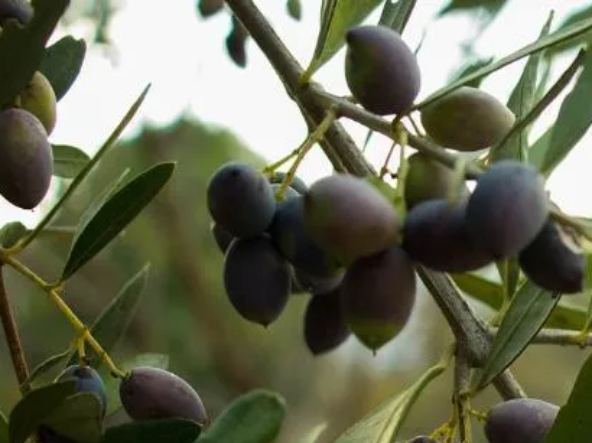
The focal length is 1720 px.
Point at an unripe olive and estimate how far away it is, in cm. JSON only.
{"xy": [467, 120], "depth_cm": 35.8}
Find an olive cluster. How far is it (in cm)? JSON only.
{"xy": [368, 225], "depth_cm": 30.1}
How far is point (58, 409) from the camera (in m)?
0.35
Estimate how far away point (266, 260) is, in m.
0.35
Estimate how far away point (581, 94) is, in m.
0.34
